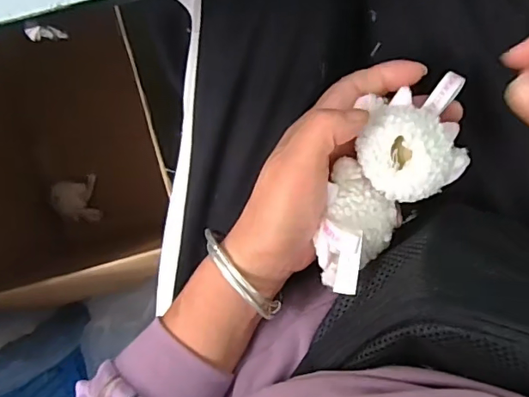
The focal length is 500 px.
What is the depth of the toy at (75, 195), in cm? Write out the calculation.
Endpoints: (51, 187), (100, 219)
Real size ≈ 9.3 cm
Size in the image = √((100 − 51)² + (219 − 187)²) = 59 px
Distance = focal length × real size / size in the image = 500 × 9.3 / 59 = 78.8 cm
